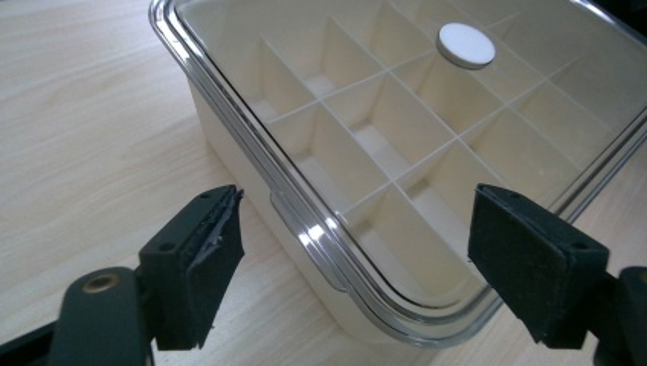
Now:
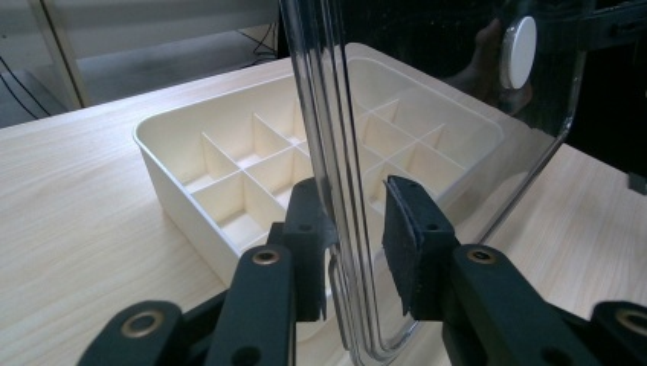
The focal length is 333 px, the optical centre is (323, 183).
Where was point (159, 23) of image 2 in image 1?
out of view
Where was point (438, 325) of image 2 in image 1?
hidden
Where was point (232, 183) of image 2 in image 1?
[304, 117]
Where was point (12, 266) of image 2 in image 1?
[24, 199]
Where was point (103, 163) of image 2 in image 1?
[129, 66]
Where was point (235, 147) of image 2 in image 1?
[302, 60]
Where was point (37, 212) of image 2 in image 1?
[50, 127]
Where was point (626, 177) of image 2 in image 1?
out of view
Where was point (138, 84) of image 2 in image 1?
out of view
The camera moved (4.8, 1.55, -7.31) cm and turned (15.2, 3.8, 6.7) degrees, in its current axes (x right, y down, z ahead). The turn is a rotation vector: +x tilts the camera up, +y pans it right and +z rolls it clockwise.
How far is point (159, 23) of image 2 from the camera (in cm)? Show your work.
In image 1: out of view, so can't triangulate
Depth ≈ 139.4 cm
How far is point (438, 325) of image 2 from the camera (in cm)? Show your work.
In image 1: hidden, so can't triangulate
Depth ≈ 25.3 cm
